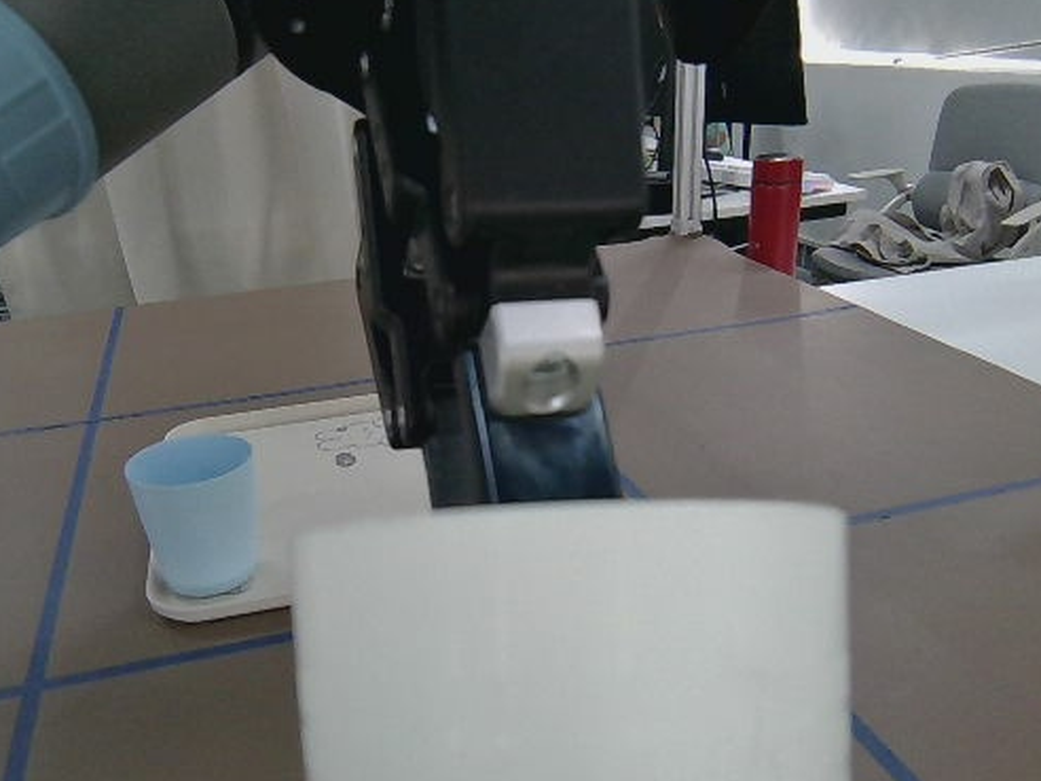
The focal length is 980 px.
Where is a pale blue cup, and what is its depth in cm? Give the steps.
Pixel: (195, 492)
Opposite edges: (183, 436), (215, 596)
Size in the image = √((215 − 183)² + (596 − 436)²) = 163 px
Physical size ≈ 10.4 cm
Distance = focal length × physical size ÷ size in the image = 980 × 10.4 ÷ 163 = 62.5 cm
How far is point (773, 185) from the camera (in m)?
1.271
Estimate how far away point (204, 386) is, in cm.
96.4
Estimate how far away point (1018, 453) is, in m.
0.729
